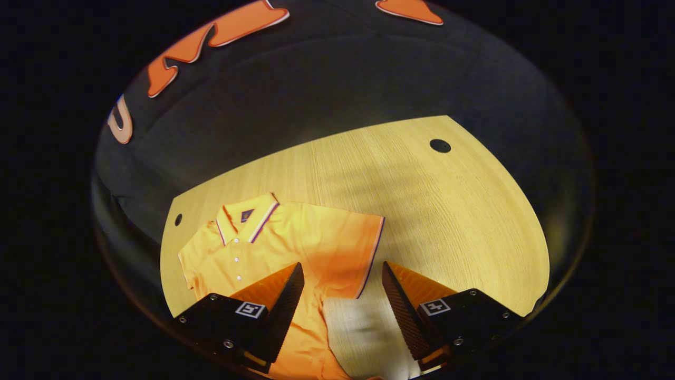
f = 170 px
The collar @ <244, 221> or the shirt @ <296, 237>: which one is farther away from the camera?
The collar.
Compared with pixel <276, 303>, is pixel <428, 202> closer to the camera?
No.
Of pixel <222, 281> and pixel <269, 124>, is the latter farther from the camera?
Yes.
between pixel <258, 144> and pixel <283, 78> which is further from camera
Pixel <258, 144>.
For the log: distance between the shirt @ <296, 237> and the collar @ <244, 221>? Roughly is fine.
14 centimetres.
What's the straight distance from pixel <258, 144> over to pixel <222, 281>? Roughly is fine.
39 centimetres.
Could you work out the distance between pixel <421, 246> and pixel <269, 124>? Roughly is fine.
43 centimetres.
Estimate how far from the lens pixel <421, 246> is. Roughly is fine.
22 centimetres.
